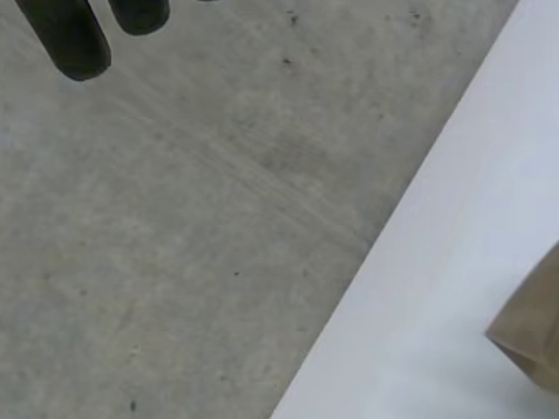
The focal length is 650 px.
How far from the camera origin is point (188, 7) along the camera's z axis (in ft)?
1.835

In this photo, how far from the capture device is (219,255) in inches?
21.53

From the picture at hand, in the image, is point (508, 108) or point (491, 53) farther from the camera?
point (491, 53)

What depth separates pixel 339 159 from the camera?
576mm

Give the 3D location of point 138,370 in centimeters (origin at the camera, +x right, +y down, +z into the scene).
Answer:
(-11.1, 12.8, 52.5)

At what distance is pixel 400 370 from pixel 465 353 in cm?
6.3

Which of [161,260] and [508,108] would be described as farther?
[161,260]

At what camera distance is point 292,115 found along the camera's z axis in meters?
0.570

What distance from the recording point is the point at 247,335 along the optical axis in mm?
545

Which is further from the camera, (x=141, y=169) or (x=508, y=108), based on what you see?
(x=141, y=169)

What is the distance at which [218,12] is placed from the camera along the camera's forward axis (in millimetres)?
565

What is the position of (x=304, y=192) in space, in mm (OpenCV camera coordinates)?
(22, -14, 566)

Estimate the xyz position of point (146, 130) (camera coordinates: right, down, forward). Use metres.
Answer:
(-0.108, -0.066, 0.543)

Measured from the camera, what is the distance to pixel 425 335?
35.7 cm

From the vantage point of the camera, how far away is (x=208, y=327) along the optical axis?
1.770 ft

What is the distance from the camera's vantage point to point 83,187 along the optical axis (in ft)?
1.736

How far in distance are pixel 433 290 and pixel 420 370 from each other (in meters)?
0.061

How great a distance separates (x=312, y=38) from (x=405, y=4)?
0.100 metres

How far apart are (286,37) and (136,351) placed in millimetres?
295

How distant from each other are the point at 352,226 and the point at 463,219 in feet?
0.566

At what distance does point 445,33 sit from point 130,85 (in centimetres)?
29.4
